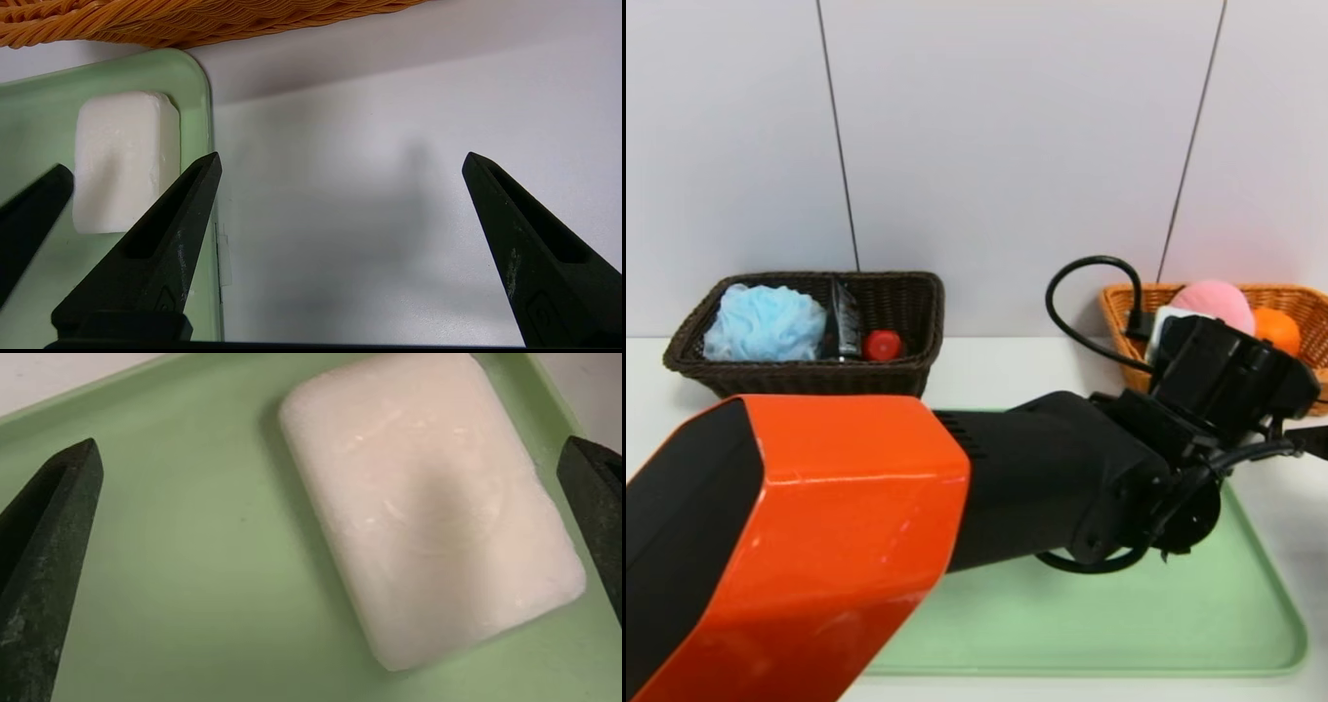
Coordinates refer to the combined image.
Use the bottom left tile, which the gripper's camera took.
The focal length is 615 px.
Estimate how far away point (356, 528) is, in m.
0.17
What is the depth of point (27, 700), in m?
0.08
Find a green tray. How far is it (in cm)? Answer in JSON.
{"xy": [173, 668], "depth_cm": 18.1}
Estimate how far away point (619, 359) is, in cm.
20.9
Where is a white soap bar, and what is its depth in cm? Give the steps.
Location: (429, 501)
Endpoints: (370, 358), (490, 638)
Span in the image = √((490 - 370)² + (638 - 358)²) = 305 px
Physical span ≈ 8.4 cm
Depth = focal length · physical span / span in the image = 615 · 8.4 / 305 = 16.9 cm
